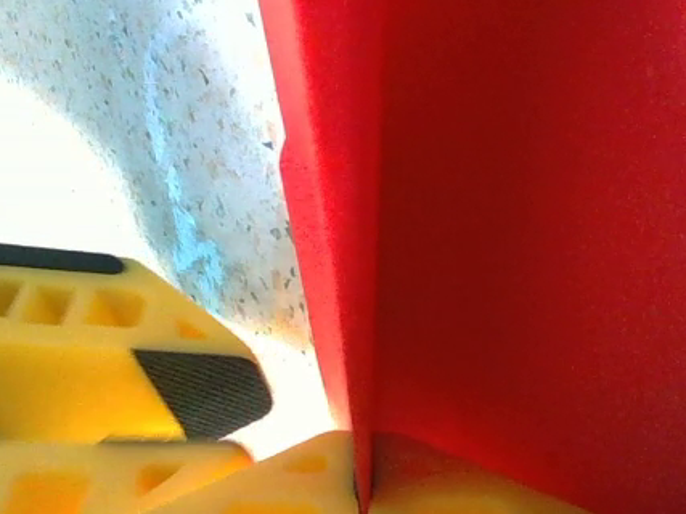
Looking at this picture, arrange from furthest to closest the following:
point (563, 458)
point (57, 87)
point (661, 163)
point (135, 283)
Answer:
point (57, 87)
point (135, 283)
point (563, 458)
point (661, 163)

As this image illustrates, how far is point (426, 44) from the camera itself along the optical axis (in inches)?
2.71

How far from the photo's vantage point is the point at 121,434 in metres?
0.124

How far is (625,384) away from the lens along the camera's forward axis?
0.217 ft

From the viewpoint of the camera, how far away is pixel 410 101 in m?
0.073

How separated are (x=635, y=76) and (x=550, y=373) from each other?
0.035 m

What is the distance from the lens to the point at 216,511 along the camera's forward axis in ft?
0.225

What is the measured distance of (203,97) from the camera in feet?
0.390

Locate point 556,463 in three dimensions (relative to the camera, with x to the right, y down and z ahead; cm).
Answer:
(2.6, 2.5, 7.7)

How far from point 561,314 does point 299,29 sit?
0.160 ft

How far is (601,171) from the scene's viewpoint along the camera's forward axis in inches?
2.33

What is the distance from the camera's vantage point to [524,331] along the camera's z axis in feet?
0.241

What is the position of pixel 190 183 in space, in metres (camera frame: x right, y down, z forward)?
(-0.034, -0.016, 0.139)

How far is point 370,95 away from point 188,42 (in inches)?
2.12

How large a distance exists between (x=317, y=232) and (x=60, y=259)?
58 millimetres

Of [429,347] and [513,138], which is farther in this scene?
[429,347]

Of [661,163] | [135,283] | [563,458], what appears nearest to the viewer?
[661,163]

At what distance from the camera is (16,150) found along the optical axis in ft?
0.968

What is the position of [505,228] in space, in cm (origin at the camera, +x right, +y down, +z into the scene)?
(1.8, -0.3, 7.0)

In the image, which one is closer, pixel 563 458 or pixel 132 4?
pixel 563 458

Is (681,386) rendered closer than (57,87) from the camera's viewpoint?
Yes

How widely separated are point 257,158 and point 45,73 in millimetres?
132
